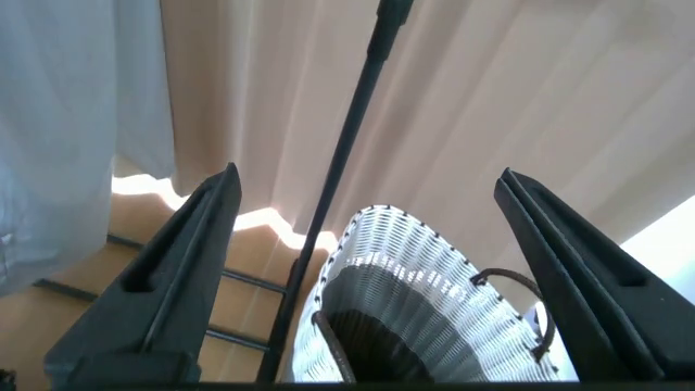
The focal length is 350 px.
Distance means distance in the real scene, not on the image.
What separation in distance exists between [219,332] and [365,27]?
0.695m

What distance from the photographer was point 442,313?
0.625m

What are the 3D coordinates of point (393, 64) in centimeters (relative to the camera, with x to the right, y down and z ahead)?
(8.1, -23.6, 62.3)

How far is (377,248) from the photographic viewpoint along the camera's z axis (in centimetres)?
63.6

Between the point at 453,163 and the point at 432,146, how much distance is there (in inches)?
2.72

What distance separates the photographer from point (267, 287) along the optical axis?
865 millimetres

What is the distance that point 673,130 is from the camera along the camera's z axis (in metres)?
0.660

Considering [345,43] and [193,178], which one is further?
[193,178]

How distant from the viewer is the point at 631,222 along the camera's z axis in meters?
0.788

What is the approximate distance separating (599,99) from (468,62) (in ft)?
0.866

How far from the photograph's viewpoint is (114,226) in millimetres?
842

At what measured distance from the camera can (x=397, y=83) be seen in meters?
0.647

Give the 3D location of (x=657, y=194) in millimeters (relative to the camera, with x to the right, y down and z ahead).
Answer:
(654, -5, 733)

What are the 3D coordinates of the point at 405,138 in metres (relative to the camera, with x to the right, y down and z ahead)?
(0.120, -0.123, 0.733)

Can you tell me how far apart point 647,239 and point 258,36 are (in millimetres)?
918

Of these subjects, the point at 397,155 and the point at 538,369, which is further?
the point at 397,155

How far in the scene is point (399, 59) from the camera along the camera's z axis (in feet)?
2.019

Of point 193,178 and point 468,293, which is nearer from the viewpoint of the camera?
point 468,293

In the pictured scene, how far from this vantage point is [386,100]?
67.4 centimetres

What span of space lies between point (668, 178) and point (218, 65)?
3.108ft

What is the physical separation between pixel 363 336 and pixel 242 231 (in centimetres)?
41.6
